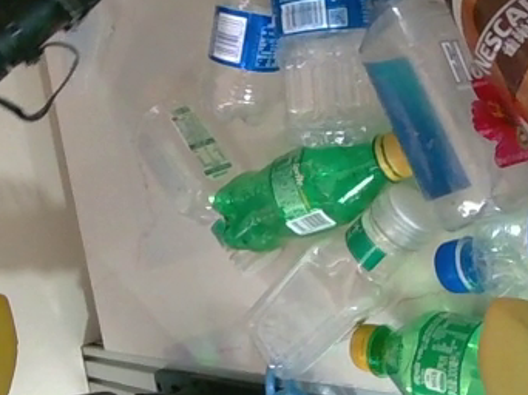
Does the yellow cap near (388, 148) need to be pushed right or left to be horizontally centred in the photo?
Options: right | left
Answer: left
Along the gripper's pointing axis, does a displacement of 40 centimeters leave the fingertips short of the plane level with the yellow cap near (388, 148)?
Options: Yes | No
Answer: No
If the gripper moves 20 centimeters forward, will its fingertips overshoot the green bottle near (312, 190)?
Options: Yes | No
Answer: No
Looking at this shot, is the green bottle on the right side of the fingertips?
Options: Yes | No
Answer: Yes
